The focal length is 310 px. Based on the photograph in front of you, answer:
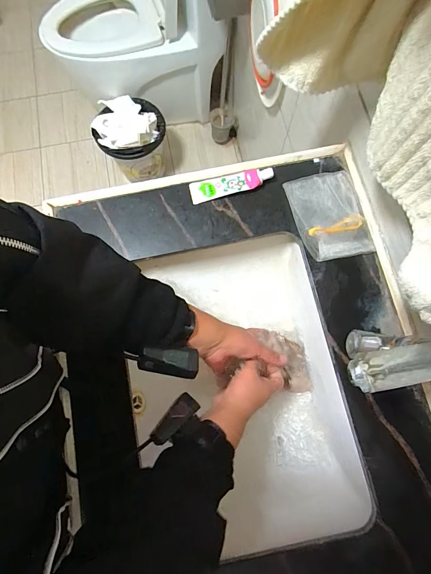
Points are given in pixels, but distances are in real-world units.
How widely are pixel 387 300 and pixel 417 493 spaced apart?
0.26 metres

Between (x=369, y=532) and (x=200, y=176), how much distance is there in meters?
0.57

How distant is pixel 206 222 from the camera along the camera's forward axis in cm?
51.3

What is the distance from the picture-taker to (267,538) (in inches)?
18.05

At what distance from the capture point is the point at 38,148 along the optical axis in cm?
148.4

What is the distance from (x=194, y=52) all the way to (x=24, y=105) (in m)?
0.93

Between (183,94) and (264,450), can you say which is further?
(183,94)

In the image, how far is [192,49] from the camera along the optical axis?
3.649ft

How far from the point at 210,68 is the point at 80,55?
46.7 centimetres

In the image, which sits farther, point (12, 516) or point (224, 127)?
point (224, 127)

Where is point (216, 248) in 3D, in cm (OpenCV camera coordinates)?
(0.2, -6.7, 54.6)

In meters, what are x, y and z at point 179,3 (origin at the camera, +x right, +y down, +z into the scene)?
(-0.122, -0.963, 1.064)

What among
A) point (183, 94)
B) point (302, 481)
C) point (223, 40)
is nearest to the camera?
point (302, 481)

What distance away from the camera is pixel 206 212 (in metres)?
0.52

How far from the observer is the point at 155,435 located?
40.0 centimetres

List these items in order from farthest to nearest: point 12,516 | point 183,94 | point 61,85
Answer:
point 61,85
point 183,94
point 12,516

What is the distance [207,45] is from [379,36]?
39.14 inches

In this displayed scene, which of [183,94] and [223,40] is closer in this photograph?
[223,40]

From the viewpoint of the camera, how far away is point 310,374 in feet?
1.87

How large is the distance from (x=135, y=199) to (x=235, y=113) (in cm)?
105.1

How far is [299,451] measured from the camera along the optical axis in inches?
21.11

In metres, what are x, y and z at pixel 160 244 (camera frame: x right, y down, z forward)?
(-0.088, -0.068, 0.504)

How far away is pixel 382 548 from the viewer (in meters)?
0.41
